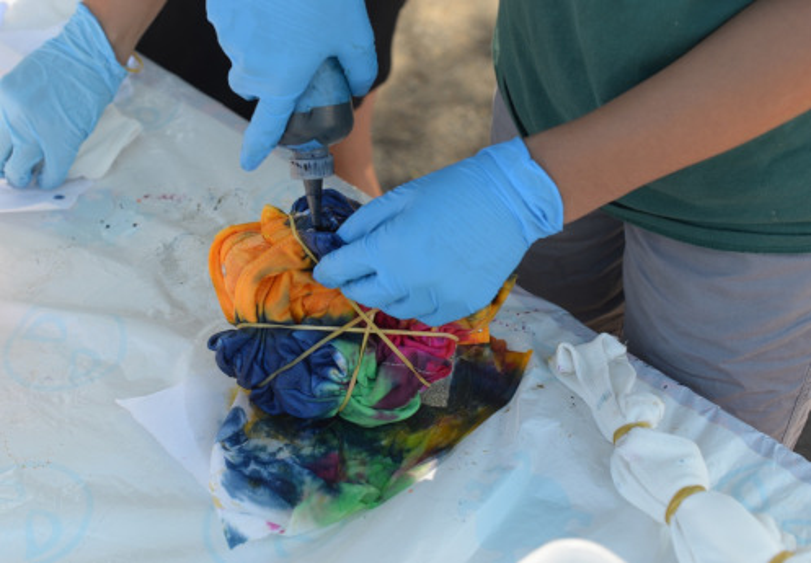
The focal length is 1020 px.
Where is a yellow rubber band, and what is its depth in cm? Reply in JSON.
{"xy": [351, 330], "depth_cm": 75.2}
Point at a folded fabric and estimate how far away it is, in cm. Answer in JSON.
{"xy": [345, 452], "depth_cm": 75.1}
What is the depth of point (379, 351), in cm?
75.9
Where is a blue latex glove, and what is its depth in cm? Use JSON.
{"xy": [446, 235], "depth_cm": 70.4}
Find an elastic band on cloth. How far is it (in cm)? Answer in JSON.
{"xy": [346, 330], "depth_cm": 75.2}
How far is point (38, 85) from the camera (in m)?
0.941
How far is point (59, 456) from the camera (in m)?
0.759
